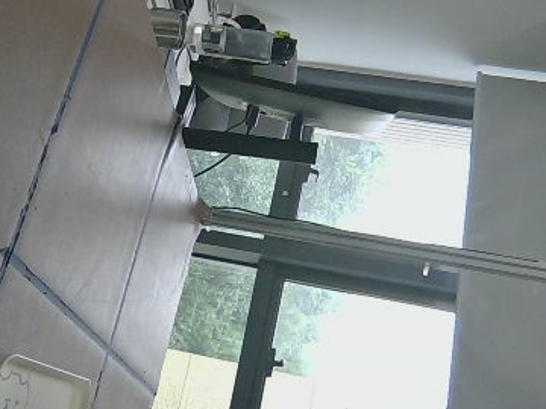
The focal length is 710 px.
The point at (65, 173) is how far from the camera? Report lengths in centimetres. A rough figure will do. approximately 73 cm
How far is the point at (84, 403) from where the picture was taken? Report lengths in centimetres. A rough figure will do. approximately 89 cm
Checking: how far is the point at (18, 171) from my camera right now? Report lengths in centimetres. A rough figure will do. approximately 62 cm
What distance separates the point at (290, 97) from the camera? Report lengths in centimetres. A rough figure will do. approximately 109 cm
is the camera less than 40 cm away from the point at (52, 196)
True or false? false
Find the distance between the point at (18, 171) and the point at (290, 97). Report lengths in centimetres. A rough figure will do. approximately 55 cm
Estimate depth: the point at (392, 249). Report lengths in centimetres. A rough figure will do. approximately 150 cm
